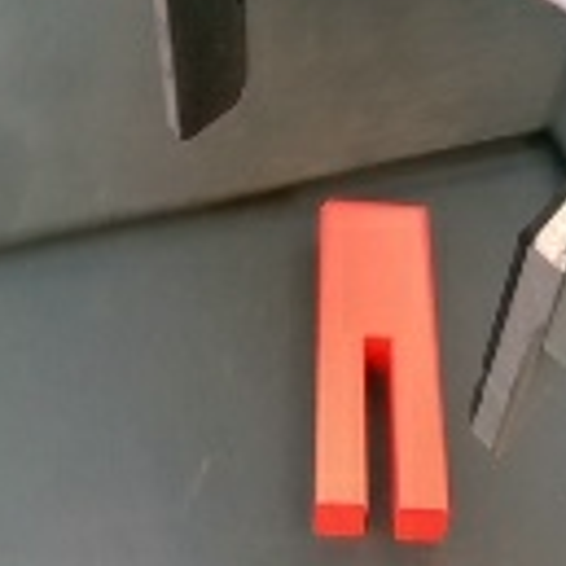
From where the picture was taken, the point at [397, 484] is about 20.4 centimetres away.
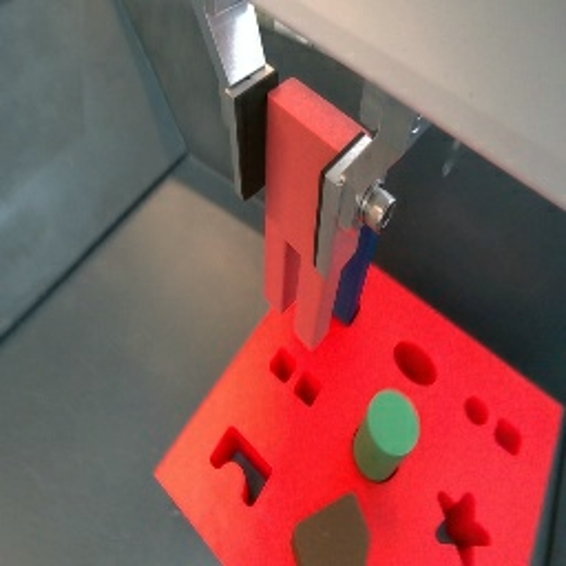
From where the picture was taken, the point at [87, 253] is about 40.4 centimetres away.
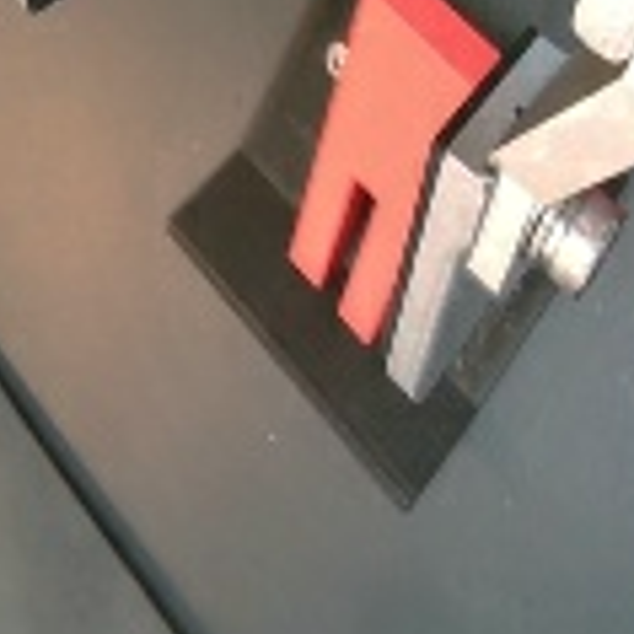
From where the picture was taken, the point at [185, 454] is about 37.0 centimetres away.
